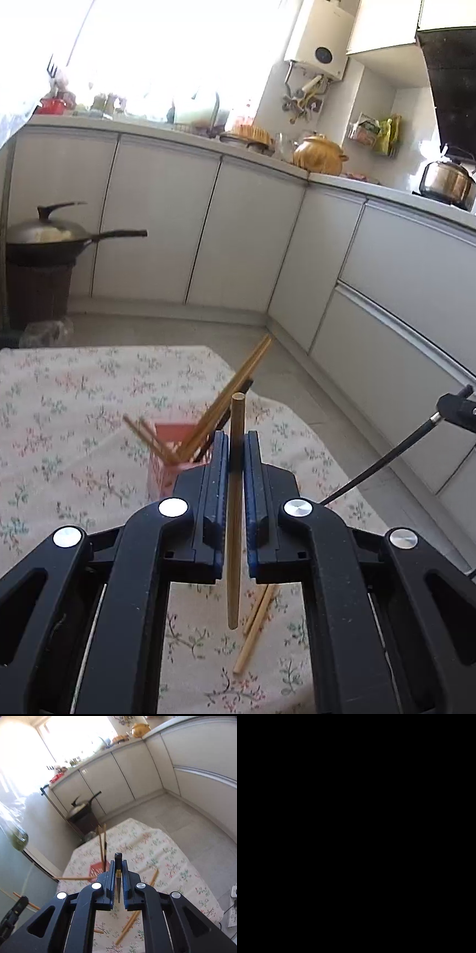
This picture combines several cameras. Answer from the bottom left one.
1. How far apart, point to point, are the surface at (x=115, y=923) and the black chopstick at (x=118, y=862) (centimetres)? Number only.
29
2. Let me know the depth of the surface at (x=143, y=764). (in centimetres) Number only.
107
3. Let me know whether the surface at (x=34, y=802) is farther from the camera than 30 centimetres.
yep
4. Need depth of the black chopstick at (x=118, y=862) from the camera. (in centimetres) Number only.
12
